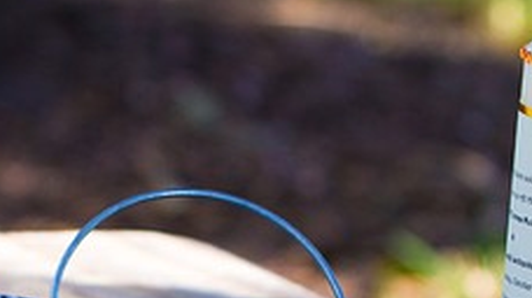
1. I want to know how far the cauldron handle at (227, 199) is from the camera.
1.41 m.
